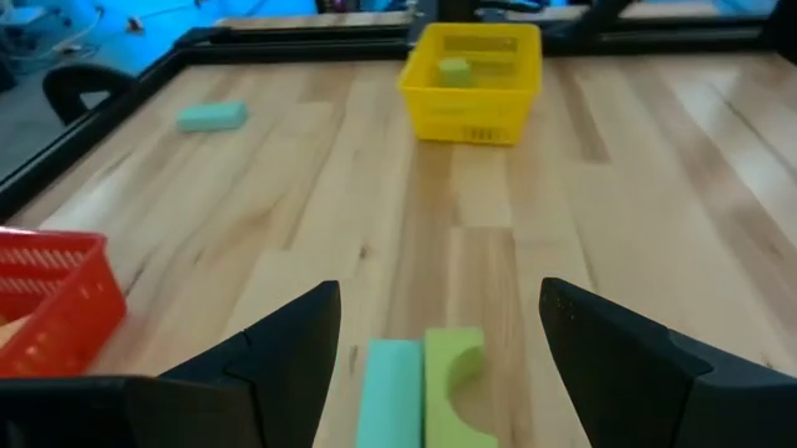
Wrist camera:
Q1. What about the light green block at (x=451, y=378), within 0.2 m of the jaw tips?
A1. Yes

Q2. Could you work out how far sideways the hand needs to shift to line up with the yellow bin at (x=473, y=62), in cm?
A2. 6.7 cm right

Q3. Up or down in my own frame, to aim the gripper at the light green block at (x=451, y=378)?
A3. Down

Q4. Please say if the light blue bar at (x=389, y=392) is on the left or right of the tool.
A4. Left

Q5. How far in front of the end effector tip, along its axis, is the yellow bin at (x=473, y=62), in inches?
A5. 15.0 in

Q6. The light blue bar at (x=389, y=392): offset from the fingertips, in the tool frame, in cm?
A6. 1.7 cm left; 8.3 cm down; 5.6 cm forward

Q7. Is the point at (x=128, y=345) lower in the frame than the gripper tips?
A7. Yes

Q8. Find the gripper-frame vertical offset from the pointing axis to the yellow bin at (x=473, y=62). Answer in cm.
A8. 7.6 cm up

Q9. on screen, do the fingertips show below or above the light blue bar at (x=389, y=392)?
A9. Above

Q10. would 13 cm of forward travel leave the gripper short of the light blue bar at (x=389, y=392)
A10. No

